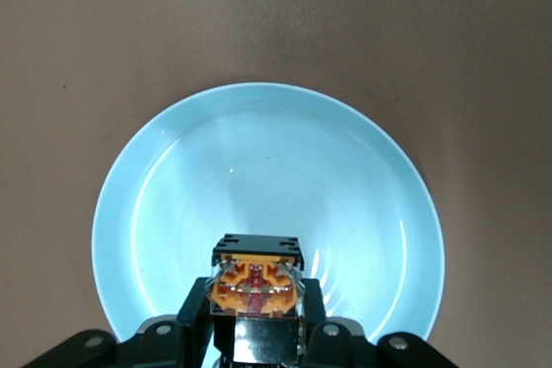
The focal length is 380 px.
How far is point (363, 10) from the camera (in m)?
0.197
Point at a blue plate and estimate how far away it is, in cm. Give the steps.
Location: (270, 159)
Edges: (95, 212), (434, 210)
Size in the image = √((434 − 95)² + (212 − 210)²) = 339 px
True size ≈ 17.7 cm
Depth = focal length × true size / size in the image = 380 × 17.7 / 339 = 19.8 cm
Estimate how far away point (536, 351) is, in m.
0.203
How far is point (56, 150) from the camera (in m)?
0.226
